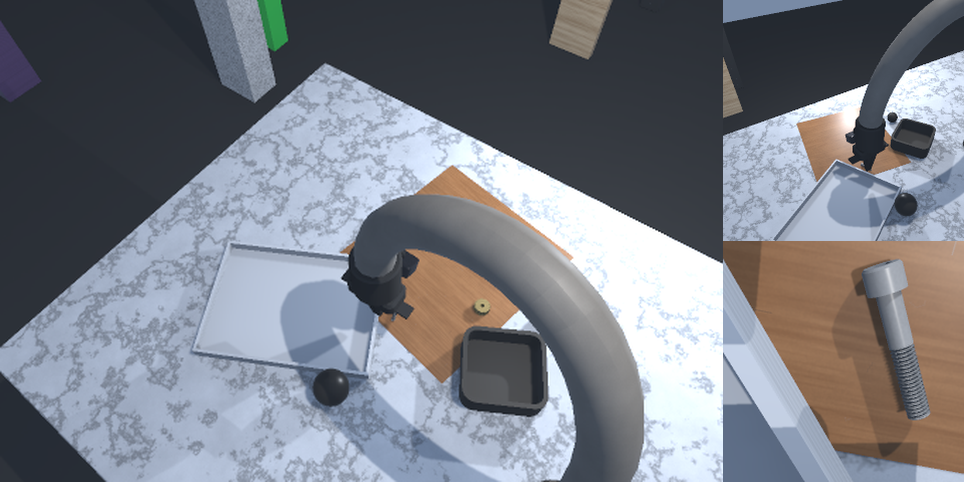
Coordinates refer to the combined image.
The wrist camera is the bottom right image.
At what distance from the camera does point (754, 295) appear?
~10.3 cm
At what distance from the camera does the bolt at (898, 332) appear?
~9.9 cm
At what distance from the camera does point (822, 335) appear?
~10.6 cm
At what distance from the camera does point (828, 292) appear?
~10.3 cm
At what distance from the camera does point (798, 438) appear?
~9.1 cm
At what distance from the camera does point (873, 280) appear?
~9.5 cm
